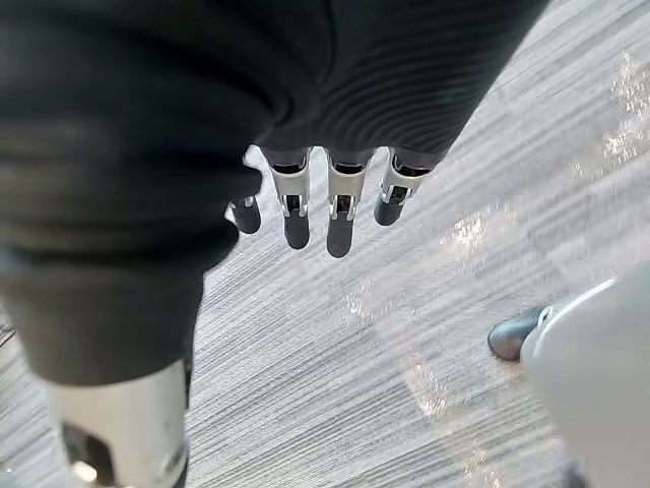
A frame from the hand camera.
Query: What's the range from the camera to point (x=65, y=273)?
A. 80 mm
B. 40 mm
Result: B.
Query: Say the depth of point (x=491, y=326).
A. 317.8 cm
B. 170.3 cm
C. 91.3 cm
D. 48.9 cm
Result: D.
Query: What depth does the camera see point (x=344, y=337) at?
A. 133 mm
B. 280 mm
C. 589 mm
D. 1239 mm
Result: C.
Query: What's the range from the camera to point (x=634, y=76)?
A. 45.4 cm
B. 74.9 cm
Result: A.
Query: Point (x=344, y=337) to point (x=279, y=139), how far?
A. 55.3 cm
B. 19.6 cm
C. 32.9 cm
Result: A.
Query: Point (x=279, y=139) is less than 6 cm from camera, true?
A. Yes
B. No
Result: B.
